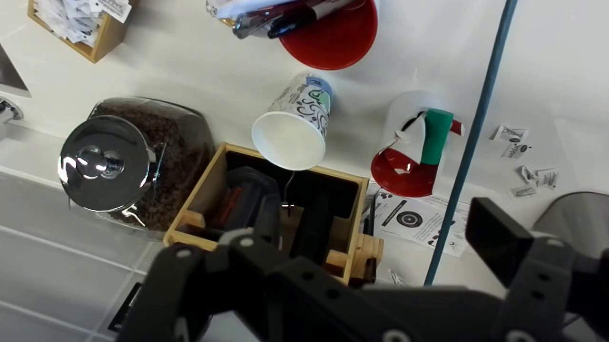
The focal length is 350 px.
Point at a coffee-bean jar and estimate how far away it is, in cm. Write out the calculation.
Pixel: (138, 151)
Endpoints: (102, 217), (164, 101)
Size in the image = sqrt((164 - 102)^2 + (217 - 101)^2) = 132 px
Real size: about 18.8 cm
Depth = focal length * real size / size in the image = 350 * 18.8 / 132 = 49.8 cm
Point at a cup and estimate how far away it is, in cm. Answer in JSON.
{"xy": [290, 127], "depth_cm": 39.5}
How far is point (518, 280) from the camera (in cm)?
9.0
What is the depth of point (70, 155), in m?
0.47
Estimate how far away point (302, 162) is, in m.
0.42
